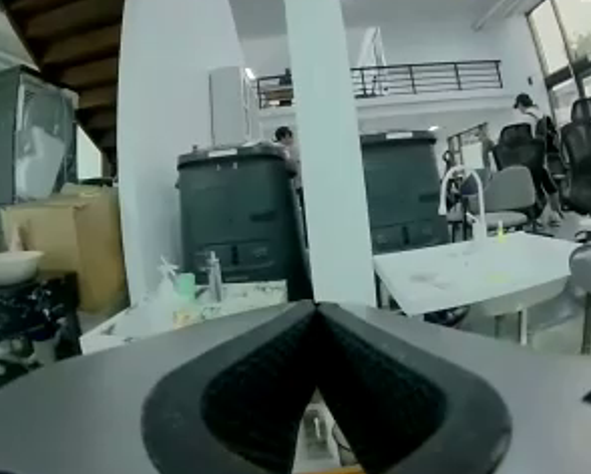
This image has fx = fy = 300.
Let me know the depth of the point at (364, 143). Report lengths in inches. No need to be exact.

50 inches

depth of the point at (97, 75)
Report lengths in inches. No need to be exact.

82 inches

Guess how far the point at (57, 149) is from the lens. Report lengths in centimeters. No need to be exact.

165 centimeters

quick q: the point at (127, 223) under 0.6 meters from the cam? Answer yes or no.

No

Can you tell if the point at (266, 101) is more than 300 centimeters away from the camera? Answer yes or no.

Yes

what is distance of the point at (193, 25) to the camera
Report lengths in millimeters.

1844 millimeters

